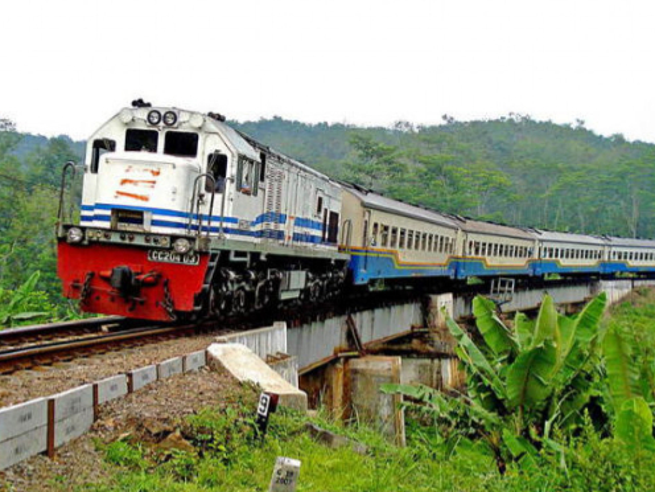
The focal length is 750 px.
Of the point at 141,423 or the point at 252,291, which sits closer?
the point at 141,423

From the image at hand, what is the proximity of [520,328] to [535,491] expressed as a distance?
474 cm

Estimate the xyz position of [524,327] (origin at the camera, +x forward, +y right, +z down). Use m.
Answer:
(12.83, 3.39, 1.40)

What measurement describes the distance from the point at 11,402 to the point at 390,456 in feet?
12.8

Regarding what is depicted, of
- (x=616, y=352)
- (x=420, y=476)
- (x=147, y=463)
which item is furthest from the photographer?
(x=616, y=352)

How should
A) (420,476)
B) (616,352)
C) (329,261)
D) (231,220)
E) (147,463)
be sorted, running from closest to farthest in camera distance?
(147,463) < (420,476) < (616,352) < (231,220) < (329,261)

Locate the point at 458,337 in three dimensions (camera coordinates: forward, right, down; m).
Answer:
(11.95, 2.10, 1.47)

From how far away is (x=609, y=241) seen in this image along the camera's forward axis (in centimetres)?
4709

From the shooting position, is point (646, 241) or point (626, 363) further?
point (646, 241)

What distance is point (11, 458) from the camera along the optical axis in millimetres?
5269

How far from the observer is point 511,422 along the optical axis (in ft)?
35.4

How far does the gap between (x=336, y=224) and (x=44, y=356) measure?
1158 cm

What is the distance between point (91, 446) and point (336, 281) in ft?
44.7

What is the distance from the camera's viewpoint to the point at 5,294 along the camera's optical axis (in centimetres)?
2410

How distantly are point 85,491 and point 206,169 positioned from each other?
298 inches

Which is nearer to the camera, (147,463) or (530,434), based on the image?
(147,463)

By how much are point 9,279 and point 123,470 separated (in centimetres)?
3879

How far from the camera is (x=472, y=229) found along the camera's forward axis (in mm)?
31166

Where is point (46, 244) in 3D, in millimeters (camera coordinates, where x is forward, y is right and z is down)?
(48858, -18022, -127)

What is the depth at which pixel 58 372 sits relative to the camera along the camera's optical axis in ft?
26.5

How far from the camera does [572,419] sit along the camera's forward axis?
36.3 feet

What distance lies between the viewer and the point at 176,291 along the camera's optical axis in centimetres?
1143

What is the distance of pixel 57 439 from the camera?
5.86m
